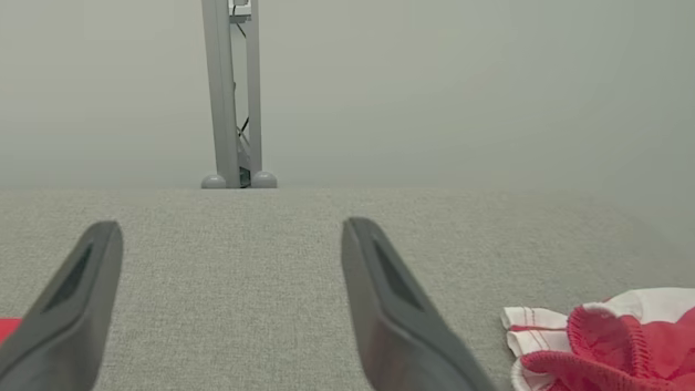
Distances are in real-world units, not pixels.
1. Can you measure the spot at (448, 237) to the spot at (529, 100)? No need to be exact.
0.42m
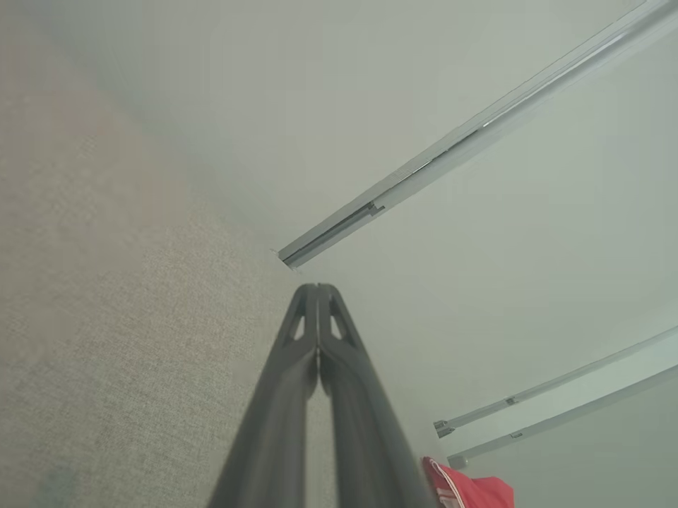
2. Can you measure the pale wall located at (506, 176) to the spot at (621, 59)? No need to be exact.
0.29m
